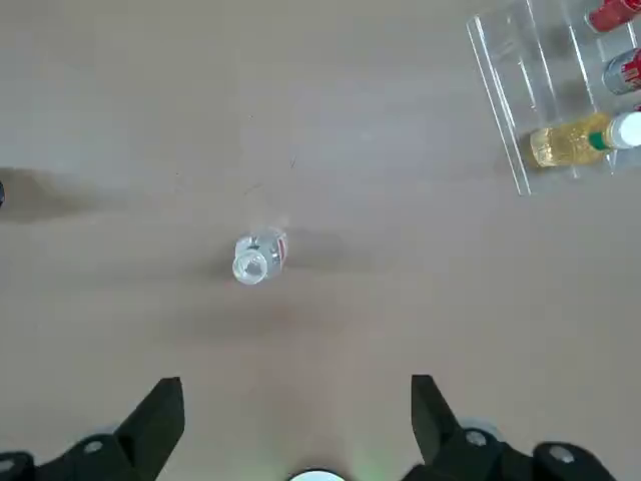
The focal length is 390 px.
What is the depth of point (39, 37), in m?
0.61
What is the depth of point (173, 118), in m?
0.63
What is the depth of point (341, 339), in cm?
67.9
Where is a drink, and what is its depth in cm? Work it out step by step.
Pixel: (582, 142)
Endpoints: (581, 119), (593, 162)
Size in pixels = √((593 − 581)² + (162 − 119)²) = 45 px
True size ≈ 6.2 cm
Depth = focal length × true size ÷ size in pixels = 390 × 6.2 ÷ 45 = 53.7 cm
